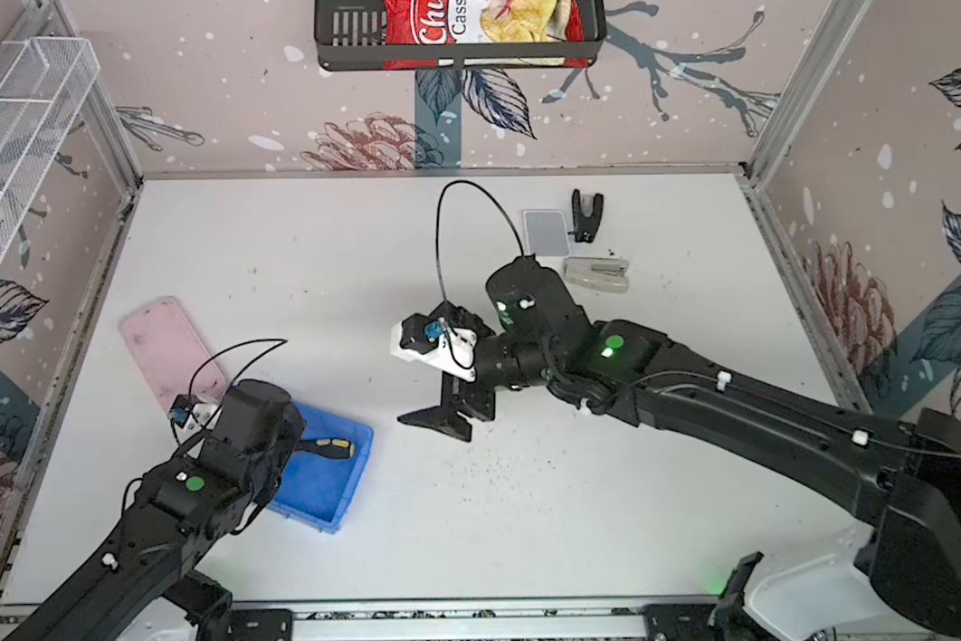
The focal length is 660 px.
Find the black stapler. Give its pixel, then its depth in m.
(584, 226), 1.122 m
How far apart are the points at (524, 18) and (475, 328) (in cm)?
44.2
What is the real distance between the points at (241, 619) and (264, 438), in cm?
27.0
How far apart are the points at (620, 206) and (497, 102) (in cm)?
29.2
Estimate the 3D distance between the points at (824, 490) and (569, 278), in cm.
60.8
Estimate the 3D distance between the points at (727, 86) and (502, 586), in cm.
88.0
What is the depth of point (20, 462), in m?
0.94
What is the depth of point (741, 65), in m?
1.10
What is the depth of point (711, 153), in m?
1.24
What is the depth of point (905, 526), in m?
0.41
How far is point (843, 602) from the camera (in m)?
0.54
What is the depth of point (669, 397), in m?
0.53
